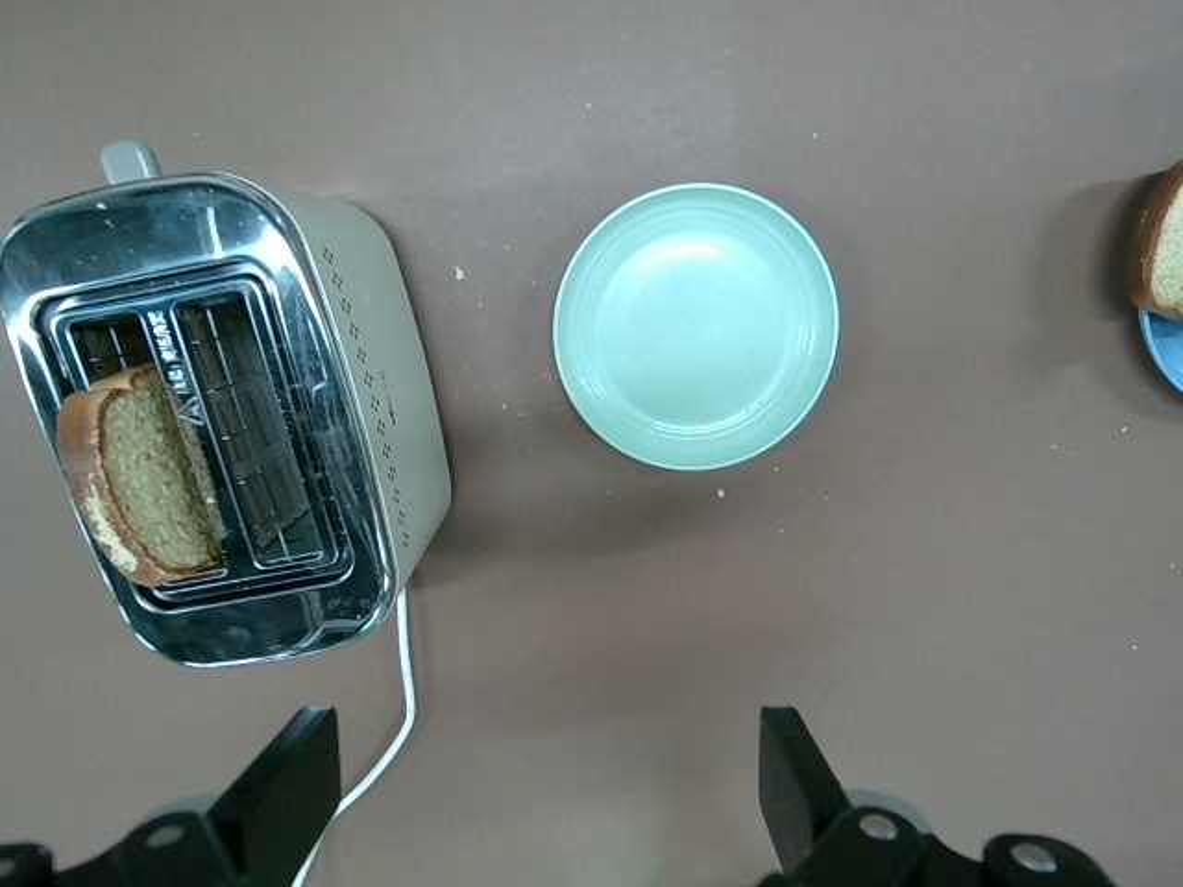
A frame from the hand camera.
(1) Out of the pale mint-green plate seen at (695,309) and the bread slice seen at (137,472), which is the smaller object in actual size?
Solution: the bread slice
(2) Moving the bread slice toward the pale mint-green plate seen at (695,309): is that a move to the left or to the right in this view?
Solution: right
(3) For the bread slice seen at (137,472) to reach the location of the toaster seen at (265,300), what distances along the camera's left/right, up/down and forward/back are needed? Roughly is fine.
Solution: right 6 cm, up 8 cm, back 0 cm
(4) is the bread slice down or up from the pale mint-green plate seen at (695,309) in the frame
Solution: down
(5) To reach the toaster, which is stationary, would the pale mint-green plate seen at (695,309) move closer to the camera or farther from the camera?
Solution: closer
